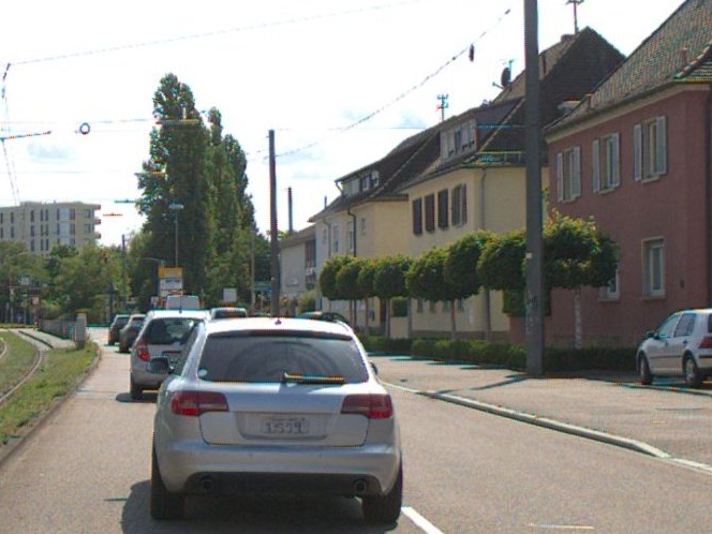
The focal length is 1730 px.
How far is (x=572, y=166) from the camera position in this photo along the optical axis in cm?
5334

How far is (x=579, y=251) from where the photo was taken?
43569mm

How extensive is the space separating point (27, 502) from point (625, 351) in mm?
30157

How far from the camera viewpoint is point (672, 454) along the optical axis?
19.6 m

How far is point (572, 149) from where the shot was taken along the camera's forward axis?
53.3 m

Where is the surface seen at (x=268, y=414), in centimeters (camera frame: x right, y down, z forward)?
(-59, 95, 1166)

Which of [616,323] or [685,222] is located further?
[616,323]

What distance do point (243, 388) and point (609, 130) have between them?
38.1 metres

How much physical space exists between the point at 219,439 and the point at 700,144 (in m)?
32.8

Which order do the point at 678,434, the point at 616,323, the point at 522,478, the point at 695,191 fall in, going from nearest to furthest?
the point at 522,478, the point at 678,434, the point at 695,191, the point at 616,323

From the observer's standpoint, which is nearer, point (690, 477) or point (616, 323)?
point (690, 477)

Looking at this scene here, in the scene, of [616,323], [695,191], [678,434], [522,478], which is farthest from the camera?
[616,323]

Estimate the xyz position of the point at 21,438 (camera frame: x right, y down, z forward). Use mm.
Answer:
(-3682, 1800, 18868)

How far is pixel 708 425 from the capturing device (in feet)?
75.1

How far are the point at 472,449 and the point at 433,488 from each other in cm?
448

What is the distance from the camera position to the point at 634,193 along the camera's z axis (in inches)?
1845

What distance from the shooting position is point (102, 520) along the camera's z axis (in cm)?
1261

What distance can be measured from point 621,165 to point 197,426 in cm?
3728

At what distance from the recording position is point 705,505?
14.3 metres

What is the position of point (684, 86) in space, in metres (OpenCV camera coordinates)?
(7.91, -4.16, 42.86)

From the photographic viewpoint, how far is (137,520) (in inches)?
492

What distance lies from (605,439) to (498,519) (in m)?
8.68

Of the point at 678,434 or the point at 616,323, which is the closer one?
the point at 678,434
